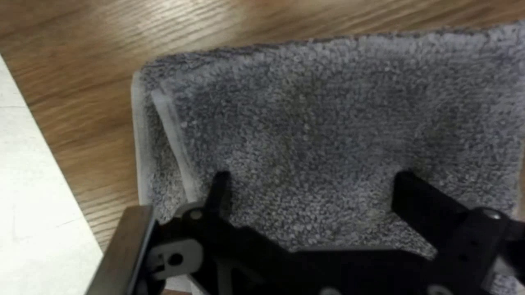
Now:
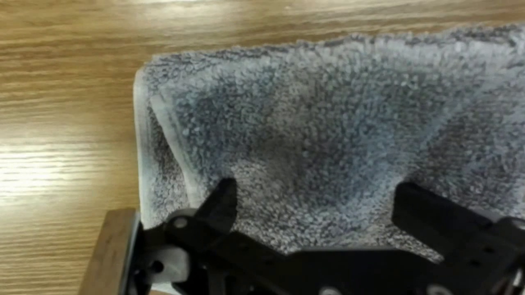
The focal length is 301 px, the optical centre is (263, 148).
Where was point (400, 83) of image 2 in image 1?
moved
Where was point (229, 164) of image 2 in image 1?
moved
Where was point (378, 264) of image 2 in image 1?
on the gripper
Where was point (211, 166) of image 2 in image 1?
moved
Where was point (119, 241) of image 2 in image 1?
on the gripper
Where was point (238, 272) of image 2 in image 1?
on the gripper
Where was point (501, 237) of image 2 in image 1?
on the gripper
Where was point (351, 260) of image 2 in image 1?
on the gripper
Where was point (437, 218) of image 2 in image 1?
on the gripper
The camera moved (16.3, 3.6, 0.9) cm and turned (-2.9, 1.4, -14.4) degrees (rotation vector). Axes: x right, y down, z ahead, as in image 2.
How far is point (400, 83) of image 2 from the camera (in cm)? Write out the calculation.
Same point in image 1: it moved, so can't triangulate
Estimated depth ~ 13.6 cm
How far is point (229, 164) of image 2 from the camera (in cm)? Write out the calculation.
Same point in image 1: it moved, so can't triangulate
Estimated depth ~ 15.6 cm
